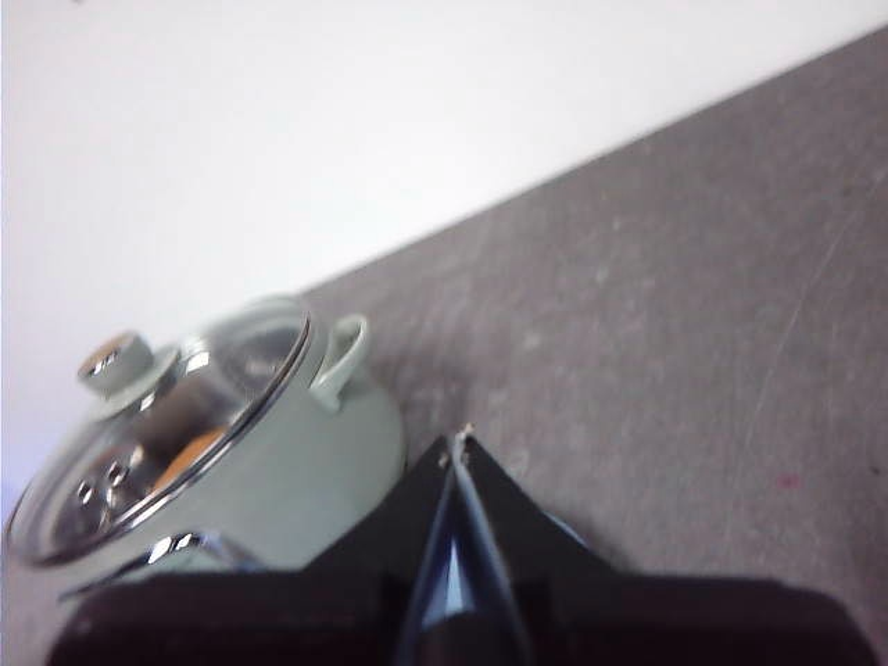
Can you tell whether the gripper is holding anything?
It isn't clear, because the dark gripper fingers are blurry and hide what is between and beneath them.
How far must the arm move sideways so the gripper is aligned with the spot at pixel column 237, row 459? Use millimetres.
I'd say 118 millimetres left.
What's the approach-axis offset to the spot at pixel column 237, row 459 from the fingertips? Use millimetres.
Close to 180 millimetres.
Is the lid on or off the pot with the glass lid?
On the pot
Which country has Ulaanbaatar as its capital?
Ulaanbaatar is the capital of Mongolia.
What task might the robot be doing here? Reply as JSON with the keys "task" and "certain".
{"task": "possibly handling a lidded pot or something near it on a grey surface", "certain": false}
